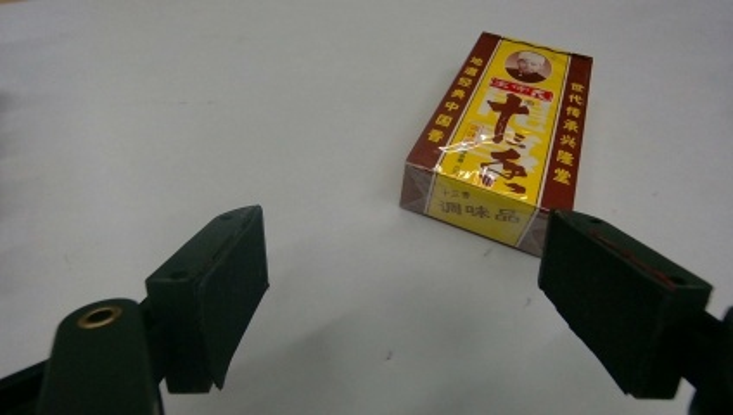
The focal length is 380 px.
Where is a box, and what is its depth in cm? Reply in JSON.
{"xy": [491, 163], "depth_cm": 13.8}
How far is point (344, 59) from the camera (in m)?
0.227
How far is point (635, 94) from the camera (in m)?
0.215
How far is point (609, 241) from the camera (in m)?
0.076
